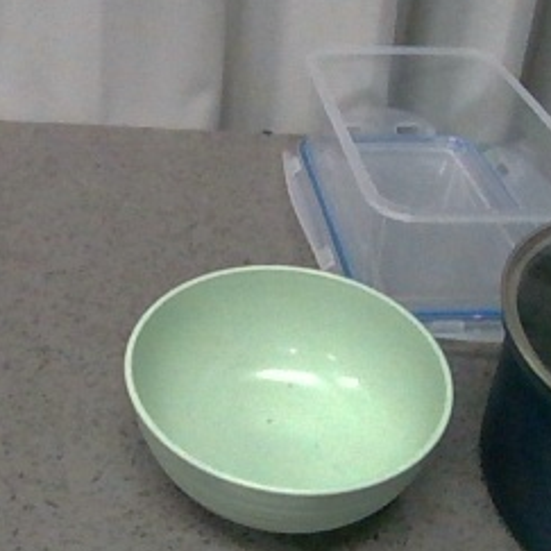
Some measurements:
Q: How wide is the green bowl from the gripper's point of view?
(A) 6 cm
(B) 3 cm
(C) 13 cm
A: (C) 13 cm
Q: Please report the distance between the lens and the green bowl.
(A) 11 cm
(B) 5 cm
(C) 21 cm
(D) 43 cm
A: (D) 43 cm
